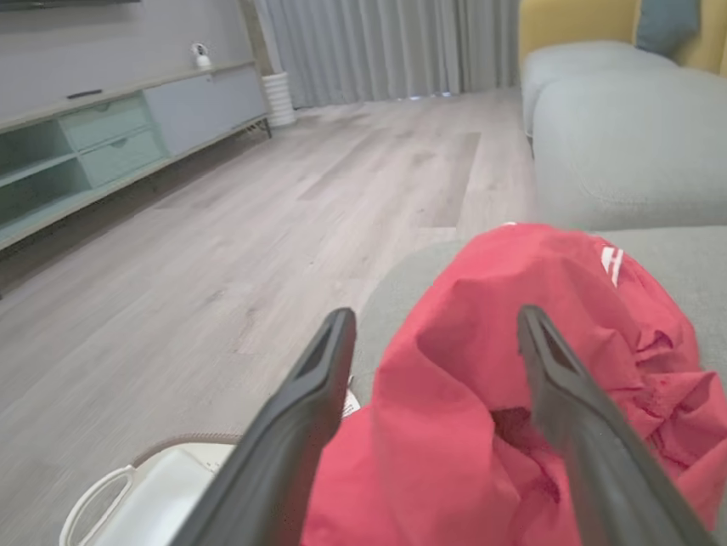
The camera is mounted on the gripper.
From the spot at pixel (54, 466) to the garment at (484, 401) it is 0.94 meters.
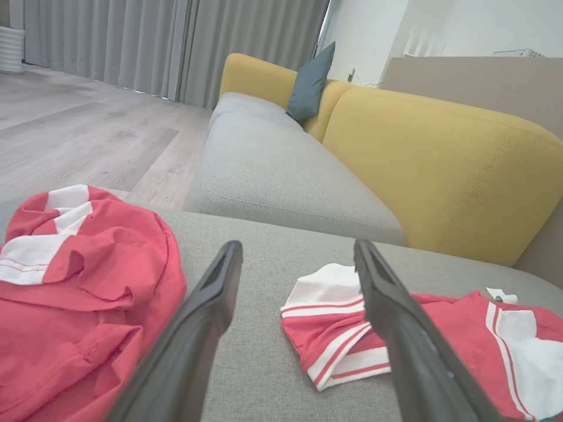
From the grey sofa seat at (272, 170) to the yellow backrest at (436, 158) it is 0.44 meters.
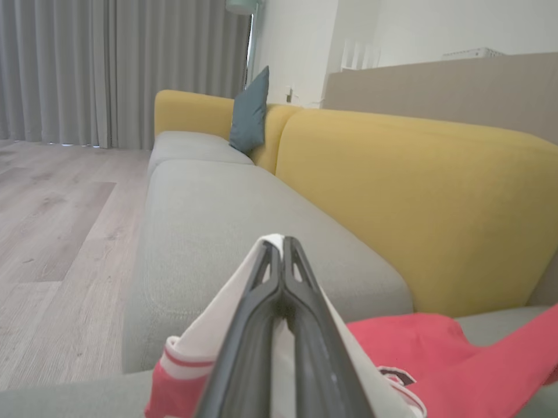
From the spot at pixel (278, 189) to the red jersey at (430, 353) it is 0.80 meters.
